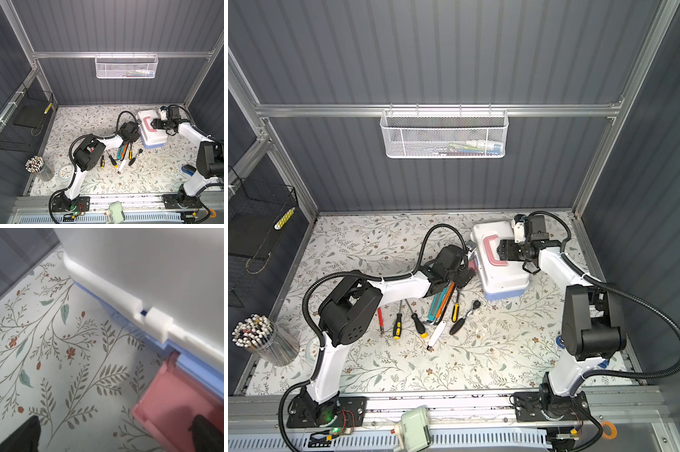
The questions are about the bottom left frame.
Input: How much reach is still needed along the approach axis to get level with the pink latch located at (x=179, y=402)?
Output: about 5 mm
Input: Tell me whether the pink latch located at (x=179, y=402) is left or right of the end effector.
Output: right
